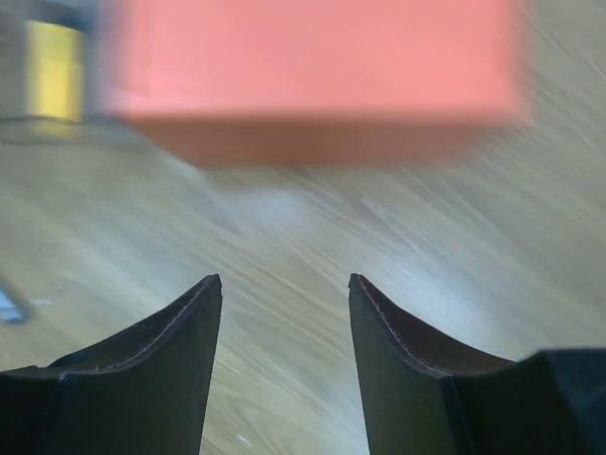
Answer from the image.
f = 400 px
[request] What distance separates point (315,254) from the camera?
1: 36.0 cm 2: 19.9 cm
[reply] 1: 36.0 cm
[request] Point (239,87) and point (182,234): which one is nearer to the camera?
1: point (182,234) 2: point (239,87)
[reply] 2: point (239,87)
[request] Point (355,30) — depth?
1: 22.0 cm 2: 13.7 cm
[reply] 1: 22.0 cm
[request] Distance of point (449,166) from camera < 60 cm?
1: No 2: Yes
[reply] 2: Yes
